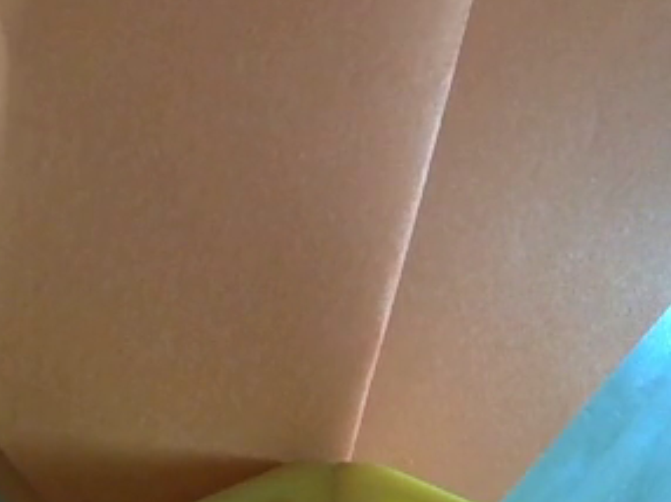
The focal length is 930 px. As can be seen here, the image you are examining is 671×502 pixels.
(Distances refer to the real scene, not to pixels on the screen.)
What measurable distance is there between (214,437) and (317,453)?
0.013m

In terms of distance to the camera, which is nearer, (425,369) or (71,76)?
(71,76)

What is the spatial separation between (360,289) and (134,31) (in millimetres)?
35

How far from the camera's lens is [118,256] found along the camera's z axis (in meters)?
0.073

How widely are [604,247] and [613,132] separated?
1.5cm

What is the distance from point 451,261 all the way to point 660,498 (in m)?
0.068

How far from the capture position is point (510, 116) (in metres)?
0.097

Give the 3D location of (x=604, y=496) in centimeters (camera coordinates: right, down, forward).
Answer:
(3.8, 3.4, 13.3)

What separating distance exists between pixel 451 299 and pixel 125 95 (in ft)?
0.148

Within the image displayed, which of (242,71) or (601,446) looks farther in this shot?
(601,446)

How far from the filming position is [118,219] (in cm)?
7.2

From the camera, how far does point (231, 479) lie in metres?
0.088

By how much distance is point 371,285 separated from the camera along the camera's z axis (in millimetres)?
91

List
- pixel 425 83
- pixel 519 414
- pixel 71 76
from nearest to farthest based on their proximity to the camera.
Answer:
1. pixel 71 76
2. pixel 425 83
3. pixel 519 414

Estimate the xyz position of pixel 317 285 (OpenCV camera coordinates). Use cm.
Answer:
(-0.2, 0.3, 8.7)

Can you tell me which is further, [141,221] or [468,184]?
[468,184]

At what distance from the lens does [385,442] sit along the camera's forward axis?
0.329 feet

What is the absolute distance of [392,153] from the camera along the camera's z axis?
0.088m

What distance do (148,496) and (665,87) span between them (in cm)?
7.7

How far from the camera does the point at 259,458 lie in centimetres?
8.9

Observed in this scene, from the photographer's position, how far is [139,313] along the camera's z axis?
0.249ft

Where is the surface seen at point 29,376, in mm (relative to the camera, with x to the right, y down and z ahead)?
(-24, 10, 72)

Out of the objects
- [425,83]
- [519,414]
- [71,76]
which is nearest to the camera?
[71,76]
